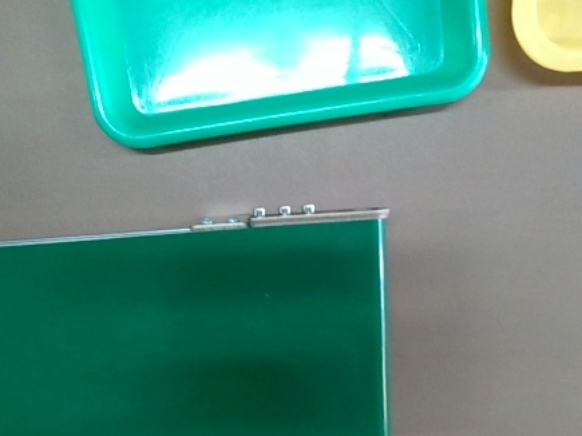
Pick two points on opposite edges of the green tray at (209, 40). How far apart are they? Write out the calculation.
True span: about 25.3 cm
Edges: (82, 47), (487, 47)
Span in the image = 487 - 82 = 405 px
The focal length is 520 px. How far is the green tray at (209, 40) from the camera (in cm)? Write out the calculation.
Distance = focal length * true span / span in the image = 520 * 25.3 / 405 = 32.5 cm
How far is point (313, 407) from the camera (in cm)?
31.9
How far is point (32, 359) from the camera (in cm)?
31.2
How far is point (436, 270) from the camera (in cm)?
37.1
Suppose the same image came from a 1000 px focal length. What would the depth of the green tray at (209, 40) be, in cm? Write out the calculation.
Distance = focal length * true span / span in the image = 1000 * 25.3 / 405 = 62.5 cm
